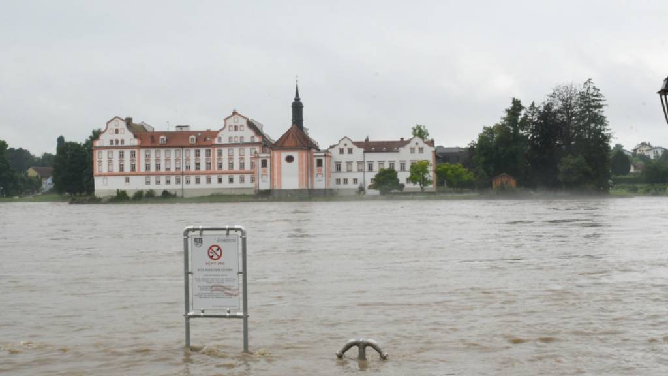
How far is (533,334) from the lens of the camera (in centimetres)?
909

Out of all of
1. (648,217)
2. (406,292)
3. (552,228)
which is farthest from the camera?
(648,217)

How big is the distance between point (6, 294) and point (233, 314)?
765 cm

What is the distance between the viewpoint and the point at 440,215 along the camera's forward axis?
158 ft

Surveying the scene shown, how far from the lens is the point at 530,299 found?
1182 centimetres

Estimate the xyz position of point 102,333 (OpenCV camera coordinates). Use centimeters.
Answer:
(-302, 190, 971)

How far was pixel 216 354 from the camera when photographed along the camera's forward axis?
8.41m

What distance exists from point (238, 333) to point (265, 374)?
7.06 ft

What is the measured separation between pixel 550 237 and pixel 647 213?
844 inches

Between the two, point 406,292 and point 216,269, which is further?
point 406,292

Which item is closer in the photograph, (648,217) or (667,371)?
(667,371)

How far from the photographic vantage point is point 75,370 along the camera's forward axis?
786cm

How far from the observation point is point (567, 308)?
429 inches

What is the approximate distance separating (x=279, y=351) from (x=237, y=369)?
0.85 m

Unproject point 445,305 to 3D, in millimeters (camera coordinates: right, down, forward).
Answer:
(1729, 1809, 11500)

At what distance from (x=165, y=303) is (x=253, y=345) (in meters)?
3.83

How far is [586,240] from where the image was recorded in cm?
2414

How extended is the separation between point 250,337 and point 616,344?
4.36 metres

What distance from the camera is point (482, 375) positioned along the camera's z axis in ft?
24.0

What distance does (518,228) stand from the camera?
3228 centimetres

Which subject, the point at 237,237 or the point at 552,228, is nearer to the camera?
the point at 237,237

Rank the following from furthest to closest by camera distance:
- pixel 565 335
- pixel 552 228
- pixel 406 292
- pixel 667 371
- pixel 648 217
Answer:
pixel 648 217
pixel 552 228
pixel 406 292
pixel 565 335
pixel 667 371

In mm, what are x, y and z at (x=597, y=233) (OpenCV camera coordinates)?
(9743, 1678, 27547)
